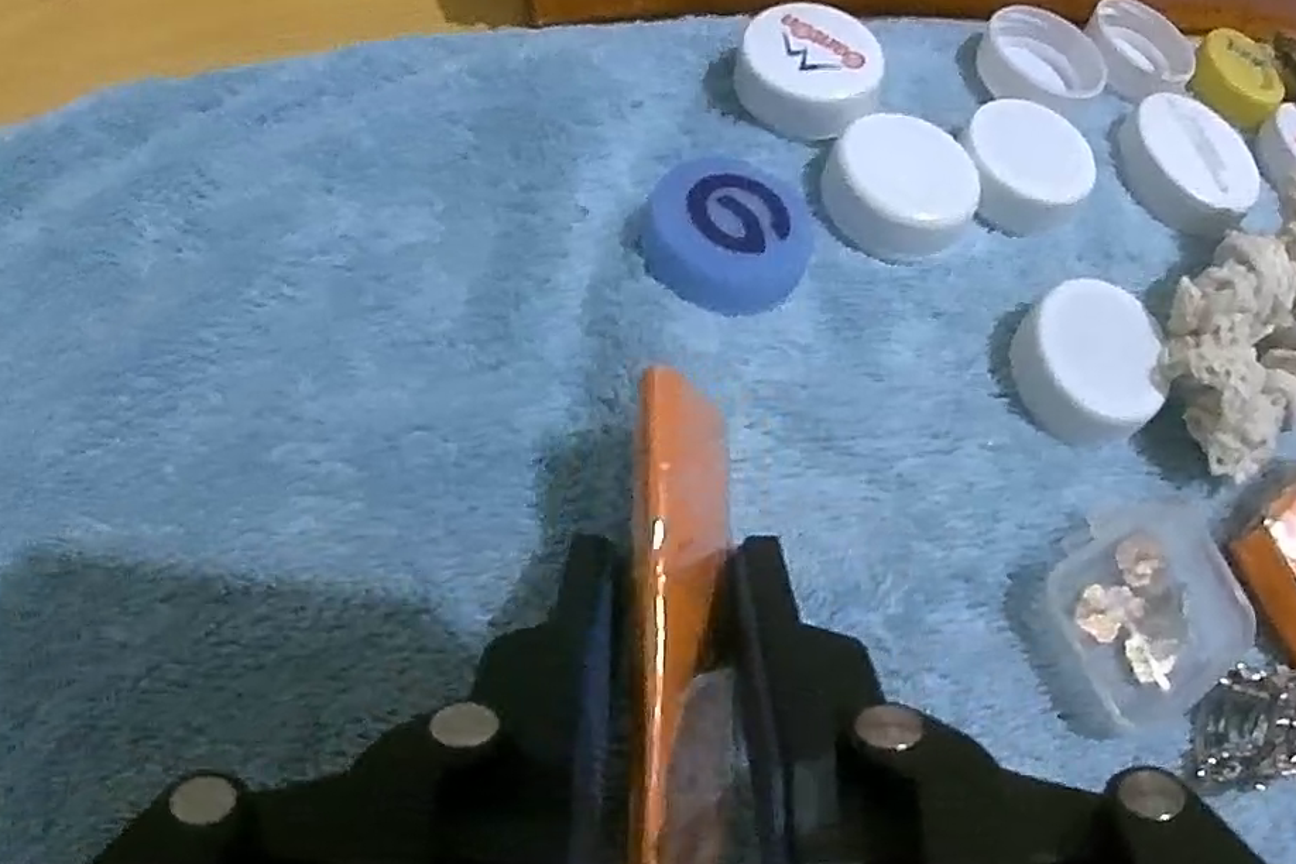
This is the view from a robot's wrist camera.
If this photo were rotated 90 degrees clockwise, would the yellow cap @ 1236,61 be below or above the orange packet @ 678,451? Below.
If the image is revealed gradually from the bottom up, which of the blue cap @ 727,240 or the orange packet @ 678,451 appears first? The orange packet.
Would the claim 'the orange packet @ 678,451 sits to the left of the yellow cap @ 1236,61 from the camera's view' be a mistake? No.
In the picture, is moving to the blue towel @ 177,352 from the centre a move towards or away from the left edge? Towards.
